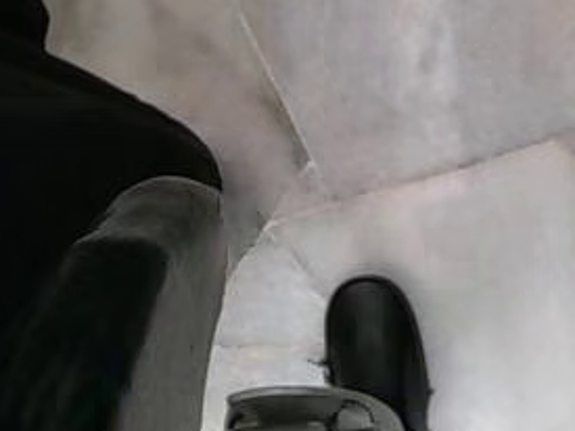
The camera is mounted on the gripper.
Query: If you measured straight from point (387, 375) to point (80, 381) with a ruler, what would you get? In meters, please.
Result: 0.560 m.
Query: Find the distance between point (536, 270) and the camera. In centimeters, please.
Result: 61.8 cm.
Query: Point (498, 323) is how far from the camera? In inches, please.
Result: 24.7 in.
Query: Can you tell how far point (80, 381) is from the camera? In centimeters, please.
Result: 6.2 cm.
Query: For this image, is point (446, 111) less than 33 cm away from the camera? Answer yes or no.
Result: No.
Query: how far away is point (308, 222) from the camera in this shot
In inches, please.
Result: 25.5 in.
